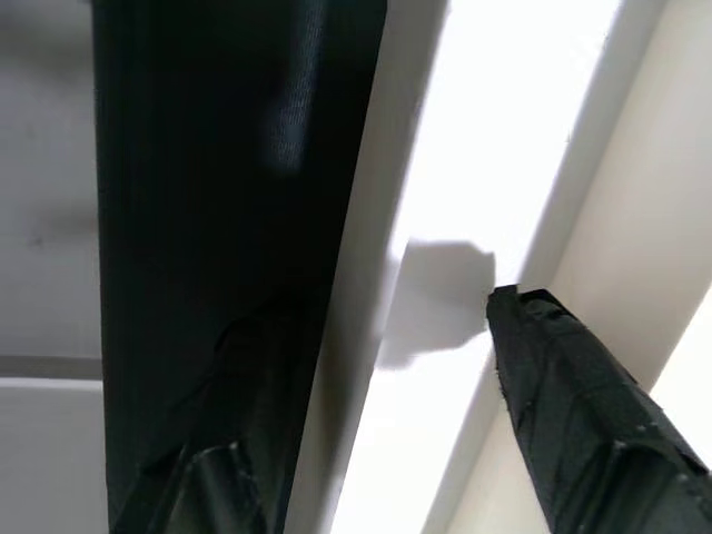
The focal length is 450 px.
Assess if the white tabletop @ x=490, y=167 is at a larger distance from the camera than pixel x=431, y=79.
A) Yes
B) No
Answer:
A)
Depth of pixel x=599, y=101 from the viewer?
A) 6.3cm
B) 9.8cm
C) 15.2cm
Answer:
B)
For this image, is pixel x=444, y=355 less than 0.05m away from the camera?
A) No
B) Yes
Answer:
A)
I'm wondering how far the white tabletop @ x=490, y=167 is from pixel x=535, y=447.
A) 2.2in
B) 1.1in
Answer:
A)
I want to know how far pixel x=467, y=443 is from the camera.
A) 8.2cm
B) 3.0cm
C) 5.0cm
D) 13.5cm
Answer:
D)
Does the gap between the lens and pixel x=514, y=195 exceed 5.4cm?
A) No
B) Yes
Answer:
B)
